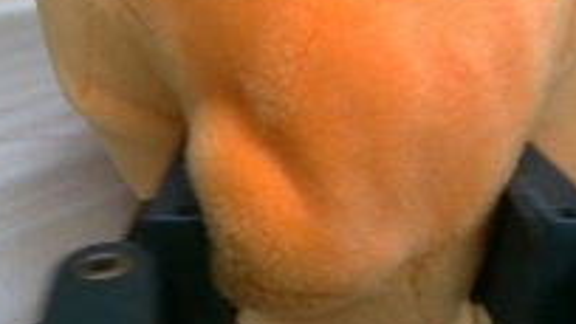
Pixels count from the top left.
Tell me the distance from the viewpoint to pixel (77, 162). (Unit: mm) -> 163 mm
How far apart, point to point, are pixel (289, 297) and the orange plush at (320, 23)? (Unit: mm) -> 34 mm
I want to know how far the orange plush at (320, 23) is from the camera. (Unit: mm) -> 73 mm
